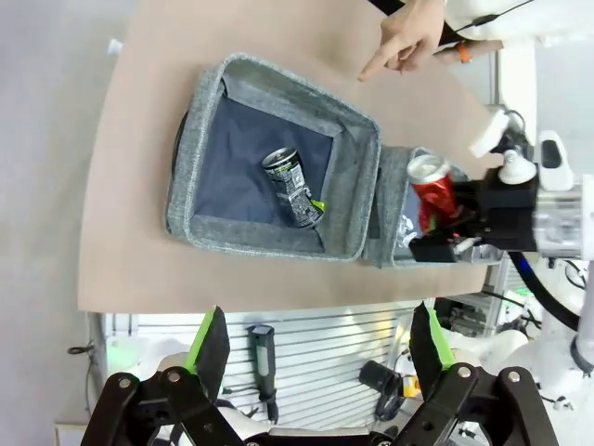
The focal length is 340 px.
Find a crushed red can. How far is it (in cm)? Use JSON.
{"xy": [430, 171], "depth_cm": 35.6}
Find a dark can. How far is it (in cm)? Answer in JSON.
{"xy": [281, 164], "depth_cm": 43.6}
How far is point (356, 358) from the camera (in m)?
0.923
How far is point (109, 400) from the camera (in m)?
0.083
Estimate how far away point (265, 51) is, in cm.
44.5
